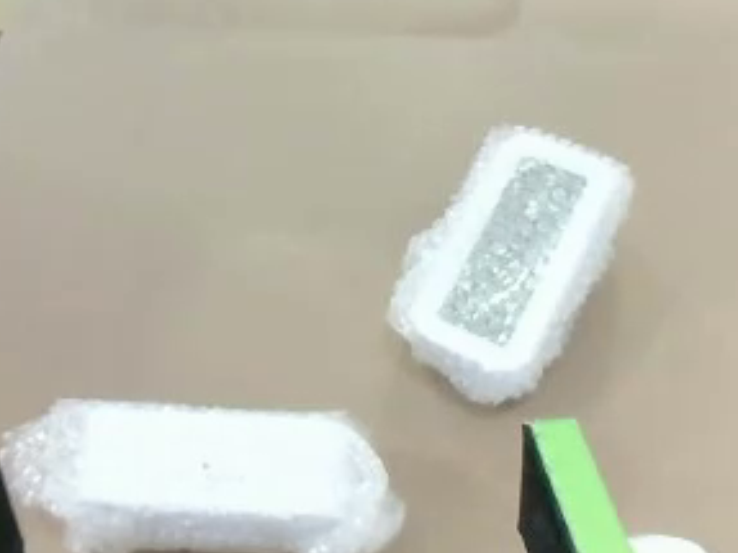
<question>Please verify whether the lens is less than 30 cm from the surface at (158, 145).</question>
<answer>Nope</answer>
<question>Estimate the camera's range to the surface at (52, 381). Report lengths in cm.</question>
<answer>52.6</answer>
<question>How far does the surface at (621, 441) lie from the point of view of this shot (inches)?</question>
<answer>20.0</answer>
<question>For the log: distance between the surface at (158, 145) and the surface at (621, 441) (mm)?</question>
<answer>351</answer>
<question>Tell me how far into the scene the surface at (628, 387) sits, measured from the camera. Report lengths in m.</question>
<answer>0.524</answer>
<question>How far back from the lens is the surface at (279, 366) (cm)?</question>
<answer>53.2</answer>
